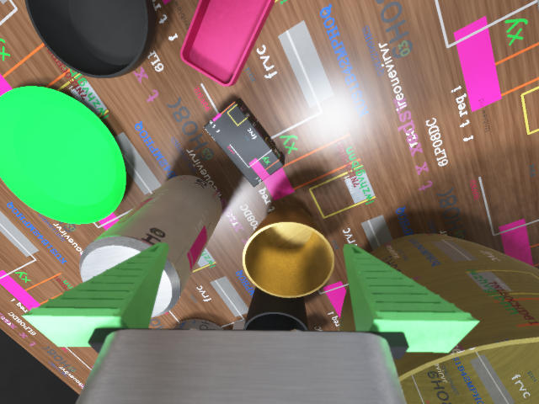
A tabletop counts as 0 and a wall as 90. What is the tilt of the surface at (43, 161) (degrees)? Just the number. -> 0
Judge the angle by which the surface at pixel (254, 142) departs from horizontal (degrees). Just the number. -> 0
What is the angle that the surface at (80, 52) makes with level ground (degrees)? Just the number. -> 63
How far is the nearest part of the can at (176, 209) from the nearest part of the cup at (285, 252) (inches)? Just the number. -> 1.3
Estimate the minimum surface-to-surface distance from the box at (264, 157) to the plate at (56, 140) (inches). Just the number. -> 3.5
